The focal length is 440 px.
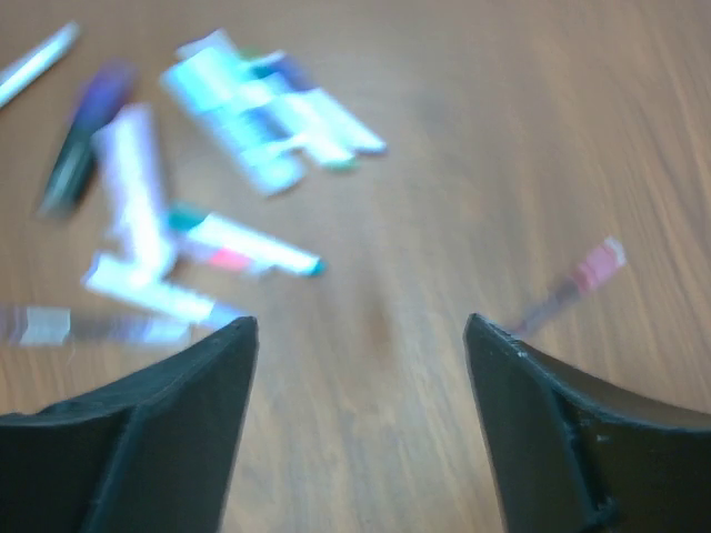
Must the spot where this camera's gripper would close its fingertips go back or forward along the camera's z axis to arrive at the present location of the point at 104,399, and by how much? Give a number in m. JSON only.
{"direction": "back", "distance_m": 0.071}

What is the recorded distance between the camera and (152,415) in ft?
0.25

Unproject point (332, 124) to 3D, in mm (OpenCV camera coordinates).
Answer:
(-24, -112, 328)

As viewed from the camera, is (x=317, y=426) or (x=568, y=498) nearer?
(x=568, y=498)

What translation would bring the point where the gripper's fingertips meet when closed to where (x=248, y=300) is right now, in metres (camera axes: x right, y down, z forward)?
(-0.084, 0.002, 0.172)

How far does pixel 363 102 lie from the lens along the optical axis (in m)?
0.33

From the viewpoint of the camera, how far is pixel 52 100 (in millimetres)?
321

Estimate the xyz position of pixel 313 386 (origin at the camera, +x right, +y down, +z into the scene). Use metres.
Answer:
(-0.037, 0.083, 0.320)

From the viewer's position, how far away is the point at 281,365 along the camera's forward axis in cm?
32.0

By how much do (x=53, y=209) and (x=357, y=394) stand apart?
26.1 cm

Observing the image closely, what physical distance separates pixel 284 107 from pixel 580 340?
284 mm

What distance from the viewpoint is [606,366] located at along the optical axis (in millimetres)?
332

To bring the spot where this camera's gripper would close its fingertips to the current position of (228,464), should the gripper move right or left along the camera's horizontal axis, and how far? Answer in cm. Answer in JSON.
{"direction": "left", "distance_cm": 3.6}

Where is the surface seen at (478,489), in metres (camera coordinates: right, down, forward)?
(0.085, 0.160, 0.322)

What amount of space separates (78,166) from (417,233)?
0.25 metres

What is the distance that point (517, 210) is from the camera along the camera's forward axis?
336mm

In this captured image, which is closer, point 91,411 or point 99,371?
point 91,411

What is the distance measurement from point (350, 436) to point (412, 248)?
147 millimetres

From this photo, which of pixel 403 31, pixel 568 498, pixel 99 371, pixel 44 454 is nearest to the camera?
pixel 44 454

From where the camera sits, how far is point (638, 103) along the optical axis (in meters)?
0.35

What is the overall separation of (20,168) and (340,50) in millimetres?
253

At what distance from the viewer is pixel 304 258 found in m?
0.32

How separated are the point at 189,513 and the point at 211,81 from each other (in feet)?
0.99

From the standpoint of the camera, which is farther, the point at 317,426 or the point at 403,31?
the point at 403,31

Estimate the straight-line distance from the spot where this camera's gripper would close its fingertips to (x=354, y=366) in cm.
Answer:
18.1

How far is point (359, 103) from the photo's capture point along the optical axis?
13.14 inches

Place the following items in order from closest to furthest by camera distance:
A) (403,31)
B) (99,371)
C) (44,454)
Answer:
(44,454) < (99,371) < (403,31)
